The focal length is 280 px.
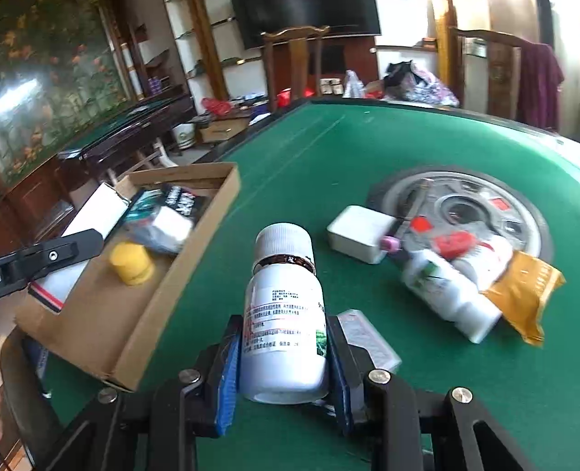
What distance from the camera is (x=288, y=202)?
1.128 ft

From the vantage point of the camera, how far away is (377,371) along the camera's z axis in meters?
0.076

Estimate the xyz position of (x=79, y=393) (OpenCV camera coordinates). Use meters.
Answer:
(-0.196, 0.144, 0.175)

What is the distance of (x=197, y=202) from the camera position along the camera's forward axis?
1.055 feet

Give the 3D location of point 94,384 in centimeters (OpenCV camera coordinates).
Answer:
(-17.8, 13.3, 18.2)

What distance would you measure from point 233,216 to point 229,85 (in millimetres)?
2817

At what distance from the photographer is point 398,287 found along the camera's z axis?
22.0 cm

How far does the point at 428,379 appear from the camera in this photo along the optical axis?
15.5 centimetres

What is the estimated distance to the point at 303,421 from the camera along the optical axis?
0.497 ft

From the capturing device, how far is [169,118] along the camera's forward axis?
5.172 feet

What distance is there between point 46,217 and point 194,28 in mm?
2228

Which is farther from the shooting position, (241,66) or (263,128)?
(241,66)

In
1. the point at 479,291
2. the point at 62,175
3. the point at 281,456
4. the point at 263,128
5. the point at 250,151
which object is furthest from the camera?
the point at 62,175

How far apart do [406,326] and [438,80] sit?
6.330 feet

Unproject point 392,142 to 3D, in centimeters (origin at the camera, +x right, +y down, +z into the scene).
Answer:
(17.4, -16.0, 43.7)

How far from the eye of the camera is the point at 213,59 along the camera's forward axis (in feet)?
7.785

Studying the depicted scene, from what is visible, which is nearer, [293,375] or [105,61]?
[293,375]

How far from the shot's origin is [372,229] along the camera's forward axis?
0.245 m

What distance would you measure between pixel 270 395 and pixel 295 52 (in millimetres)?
1165

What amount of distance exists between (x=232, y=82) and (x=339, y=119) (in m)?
2.525

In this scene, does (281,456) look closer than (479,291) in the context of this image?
Yes

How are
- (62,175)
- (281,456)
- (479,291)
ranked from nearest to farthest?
1. (281,456)
2. (479,291)
3. (62,175)

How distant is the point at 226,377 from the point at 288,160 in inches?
15.61
